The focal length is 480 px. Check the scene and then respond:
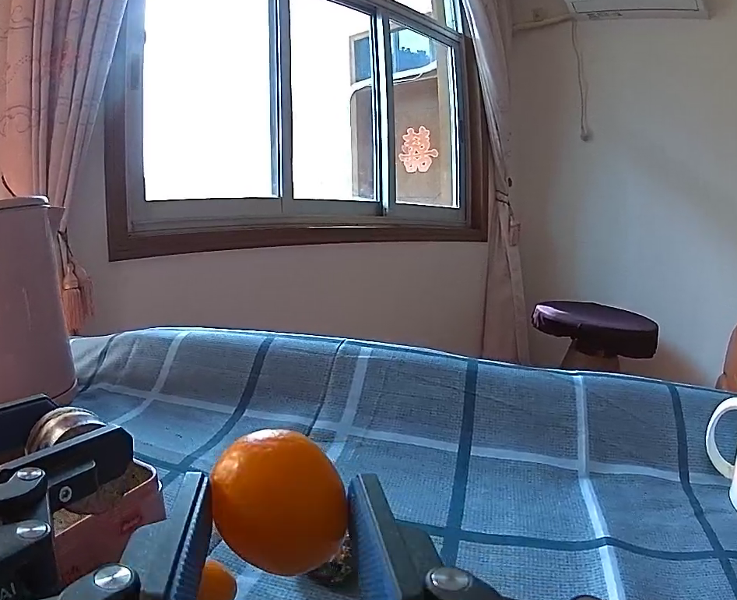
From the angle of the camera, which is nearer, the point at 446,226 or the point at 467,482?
the point at 467,482

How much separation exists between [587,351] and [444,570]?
2057mm

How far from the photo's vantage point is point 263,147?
154.8 centimetres

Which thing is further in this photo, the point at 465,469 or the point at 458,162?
the point at 458,162

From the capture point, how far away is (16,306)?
0.381 metres

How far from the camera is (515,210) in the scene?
2.571 m

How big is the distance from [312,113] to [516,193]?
137.3 centimetres

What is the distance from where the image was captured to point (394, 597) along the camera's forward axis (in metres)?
0.070

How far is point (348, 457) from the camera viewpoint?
1.201 feet

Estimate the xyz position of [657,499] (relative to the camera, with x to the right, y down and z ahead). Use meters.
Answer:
(0.241, 0.145, 0.308)

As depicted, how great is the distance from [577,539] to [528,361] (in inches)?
91.64

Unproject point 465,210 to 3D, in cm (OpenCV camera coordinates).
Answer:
(49.4, -45.5, 235.6)

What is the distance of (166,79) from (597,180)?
6.771 feet

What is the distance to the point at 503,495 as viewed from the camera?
0.322 metres

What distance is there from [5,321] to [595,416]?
22.26 inches

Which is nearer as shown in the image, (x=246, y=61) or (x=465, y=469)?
(x=465, y=469)

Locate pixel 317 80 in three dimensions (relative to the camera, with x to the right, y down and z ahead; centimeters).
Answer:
(-16.1, -84.0, 168.5)

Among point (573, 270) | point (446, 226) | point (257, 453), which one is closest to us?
point (257, 453)

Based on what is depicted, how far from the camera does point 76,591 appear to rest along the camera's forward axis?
0.189ft

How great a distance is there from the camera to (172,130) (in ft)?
4.237

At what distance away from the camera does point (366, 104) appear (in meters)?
1.887

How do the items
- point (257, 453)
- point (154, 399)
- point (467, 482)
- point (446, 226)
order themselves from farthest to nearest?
point (446, 226), point (154, 399), point (467, 482), point (257, 453)

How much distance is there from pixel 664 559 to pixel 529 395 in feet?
0.636
